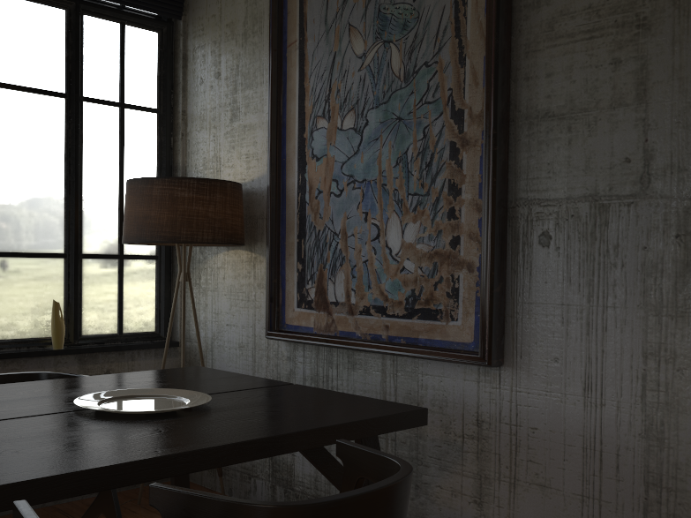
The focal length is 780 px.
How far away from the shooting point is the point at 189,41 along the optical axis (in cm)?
559

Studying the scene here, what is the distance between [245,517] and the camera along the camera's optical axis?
73.3 inches

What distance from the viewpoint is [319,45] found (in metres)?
4.52

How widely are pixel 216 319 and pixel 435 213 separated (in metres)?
2.04

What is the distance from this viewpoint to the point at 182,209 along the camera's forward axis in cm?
451

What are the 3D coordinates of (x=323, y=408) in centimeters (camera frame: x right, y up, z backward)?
(-9, -59, -305)

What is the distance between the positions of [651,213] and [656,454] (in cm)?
97

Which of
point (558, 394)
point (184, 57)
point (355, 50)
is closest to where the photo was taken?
point (558, 394)

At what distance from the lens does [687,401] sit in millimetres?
3069

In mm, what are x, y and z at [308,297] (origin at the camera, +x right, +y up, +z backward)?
(-217, -227, -4559)

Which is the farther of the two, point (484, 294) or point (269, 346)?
point (269, 346)

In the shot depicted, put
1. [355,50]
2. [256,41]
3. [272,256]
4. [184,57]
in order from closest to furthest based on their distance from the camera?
[355,50] < [272,256] < [256,41] < [184,57]

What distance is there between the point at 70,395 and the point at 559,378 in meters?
2.11

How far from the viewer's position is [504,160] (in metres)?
3.62

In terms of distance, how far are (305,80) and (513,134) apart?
1.46 meters

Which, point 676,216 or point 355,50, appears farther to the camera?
point 355,50

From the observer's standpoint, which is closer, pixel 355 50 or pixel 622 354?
pixel 622 354

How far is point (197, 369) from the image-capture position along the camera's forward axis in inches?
161

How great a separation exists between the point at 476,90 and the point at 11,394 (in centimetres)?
249

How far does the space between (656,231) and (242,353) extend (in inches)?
111

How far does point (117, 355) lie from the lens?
5.23m

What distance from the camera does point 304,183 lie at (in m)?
4.59

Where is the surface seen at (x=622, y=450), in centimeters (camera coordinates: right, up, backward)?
(115, -80, -325)
